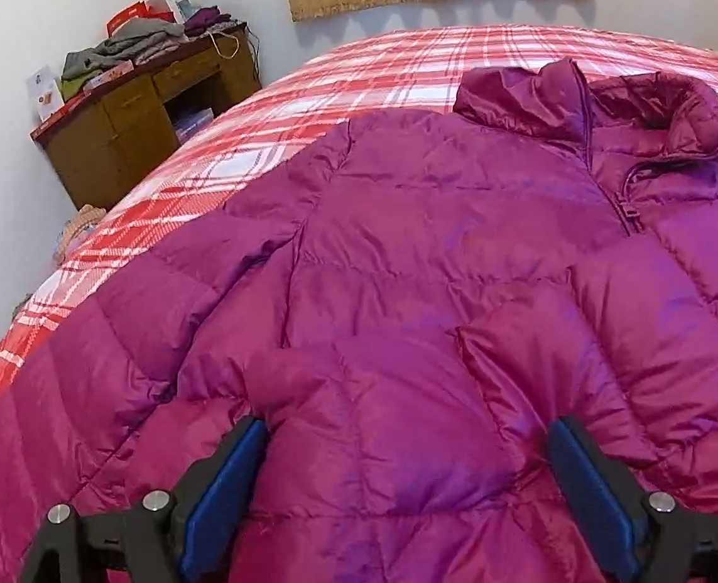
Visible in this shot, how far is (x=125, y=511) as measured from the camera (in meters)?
0.062

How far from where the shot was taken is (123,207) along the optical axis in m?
0.371

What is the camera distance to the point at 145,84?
123.2cm

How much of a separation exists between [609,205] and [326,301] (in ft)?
0.476

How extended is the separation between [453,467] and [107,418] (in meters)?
0.135

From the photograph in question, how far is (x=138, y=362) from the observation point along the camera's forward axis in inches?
5.57

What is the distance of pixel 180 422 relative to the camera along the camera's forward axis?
11.6 centimetres

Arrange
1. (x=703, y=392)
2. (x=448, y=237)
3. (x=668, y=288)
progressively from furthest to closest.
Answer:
(x=448, y=237) → (x=668, y=288) → (x=703, y=392)

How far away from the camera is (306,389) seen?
0.104 meters

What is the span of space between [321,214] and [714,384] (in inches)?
6.62

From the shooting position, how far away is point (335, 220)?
0.551ft

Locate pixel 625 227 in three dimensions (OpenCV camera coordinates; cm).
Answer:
(12.2, -3.2, 14.6)

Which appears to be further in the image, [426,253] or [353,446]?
[426,253]

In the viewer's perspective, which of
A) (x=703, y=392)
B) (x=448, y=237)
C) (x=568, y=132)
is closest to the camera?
(x=703, y=392)

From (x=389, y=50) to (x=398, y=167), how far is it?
654mm

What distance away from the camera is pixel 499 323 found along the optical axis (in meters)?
0.113

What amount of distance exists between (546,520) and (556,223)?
122 mm

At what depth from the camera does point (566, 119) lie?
0.645 feet

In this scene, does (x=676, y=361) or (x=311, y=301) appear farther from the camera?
(x=311, y=301)

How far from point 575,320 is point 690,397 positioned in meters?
0.046

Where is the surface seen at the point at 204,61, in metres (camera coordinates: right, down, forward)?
(-0.780, -1.110, 1.536)

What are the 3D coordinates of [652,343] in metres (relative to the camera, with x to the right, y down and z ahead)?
(0.089, 0.015, 0.093)

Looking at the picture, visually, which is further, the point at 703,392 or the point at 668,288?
the point at 668,288
